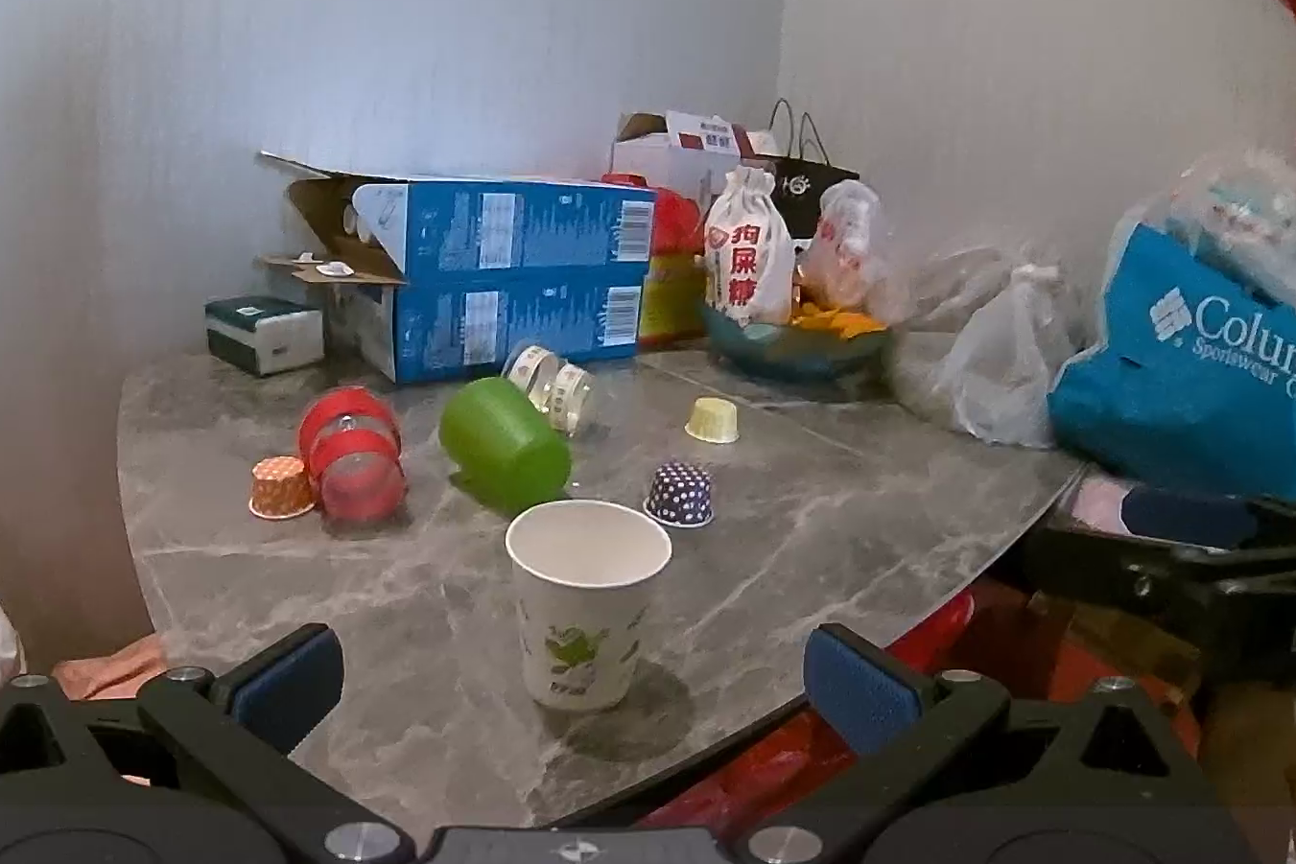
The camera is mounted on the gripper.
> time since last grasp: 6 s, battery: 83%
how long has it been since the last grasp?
it's been 6 seconds since the last grasp.
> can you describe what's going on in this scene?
a two-jawed gripper is facing a grey marbled table set against a plain wall. several cups and small patterned baking-style cups are scattered across it, some of them upside down or on their sides. boxes, a bowl and a bunch of bags are crowded around the back and right side.
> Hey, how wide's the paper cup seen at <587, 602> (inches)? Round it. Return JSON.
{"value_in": 2}
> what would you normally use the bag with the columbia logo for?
carrying shopping or other stuff
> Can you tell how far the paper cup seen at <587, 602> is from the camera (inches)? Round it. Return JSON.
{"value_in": 11}
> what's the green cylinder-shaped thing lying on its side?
it looks like a green cup that's been tipped over.
